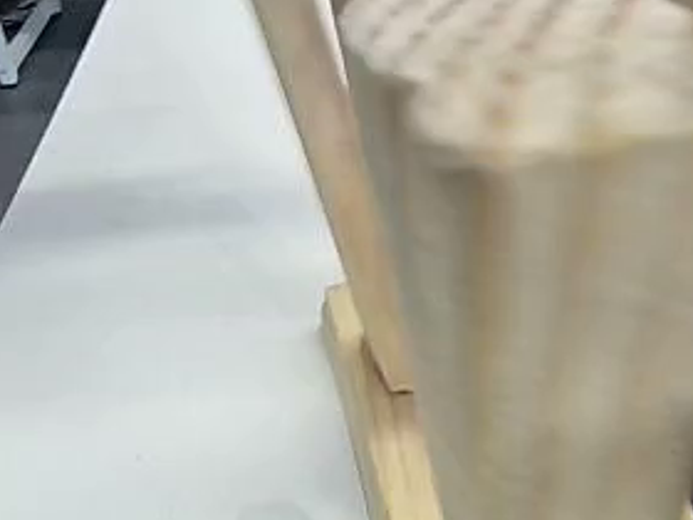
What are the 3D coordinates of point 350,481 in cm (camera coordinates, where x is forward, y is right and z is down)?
(29.5, 0.1, 8.4)

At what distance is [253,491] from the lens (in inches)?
11.43

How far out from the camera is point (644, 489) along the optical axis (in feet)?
0.265

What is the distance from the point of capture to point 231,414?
31.7 cm

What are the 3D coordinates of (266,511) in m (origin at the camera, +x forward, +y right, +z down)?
(0.284, -0.030, 0.093)

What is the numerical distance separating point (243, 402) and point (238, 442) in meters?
0.020

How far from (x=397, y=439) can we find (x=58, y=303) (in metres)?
0.189

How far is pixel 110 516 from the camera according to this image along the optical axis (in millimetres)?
280

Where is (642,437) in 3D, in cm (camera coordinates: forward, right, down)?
(7.7, 2.7, 1.7)

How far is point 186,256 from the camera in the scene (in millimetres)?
397

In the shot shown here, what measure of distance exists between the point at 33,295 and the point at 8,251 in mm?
44

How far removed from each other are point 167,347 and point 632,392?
29.5cm

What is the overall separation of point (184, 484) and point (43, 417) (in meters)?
0.072

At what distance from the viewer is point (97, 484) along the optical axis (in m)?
0.290

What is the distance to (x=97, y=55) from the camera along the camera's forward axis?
0.592 m

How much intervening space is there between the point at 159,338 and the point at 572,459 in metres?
0.294

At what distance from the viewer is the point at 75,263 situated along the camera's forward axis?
392 mm

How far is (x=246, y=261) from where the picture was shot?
1.296 feet
